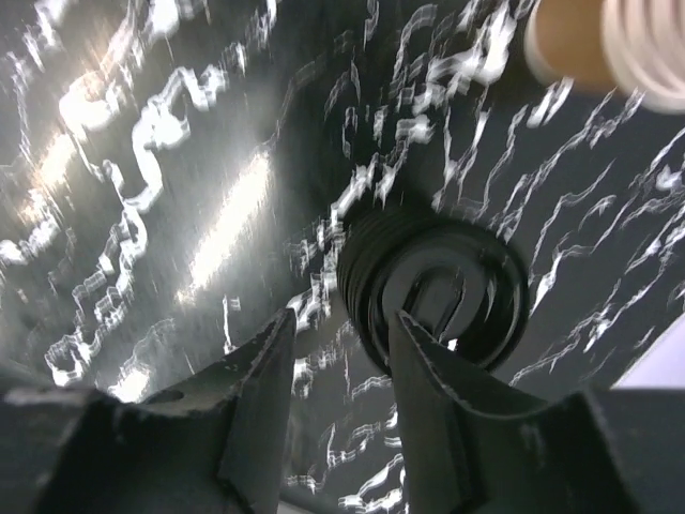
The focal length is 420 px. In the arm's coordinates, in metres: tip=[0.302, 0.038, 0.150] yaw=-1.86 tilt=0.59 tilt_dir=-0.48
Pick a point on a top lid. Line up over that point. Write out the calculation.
Top lid: pixel (450, 289)
Spot straight below the gripper: (318, 231)
Error right in the picture ≈ 0.067 m
Error up in the picture ≈ -0.019 m
Picture right, in the arm's axes = (cos(yaw), sin(yaw)) = (cos(-1.86), sin(-1.86)) = (-0.285, -0.958)
Picture up, in the arm's axes = (-sin(yaw), cos(yaw)) = (0.958, -0.285)
Move = error right * picture right + error up * picture up = 0.067 * (-0.285, -0.958) + (-0.019) * (0.958, -0.285) = (-0.037, -0.059) m
Target = tip + move = (0.302, 0.038) + (-0.037, -0.059) = (0.265, -0.021) m
Distance to move = sqrt((-0.037)^2 + (-0.059)^2) = 0.070 m
Lined up already (within 0.02 m)? 0.070 >= 0.02, so no
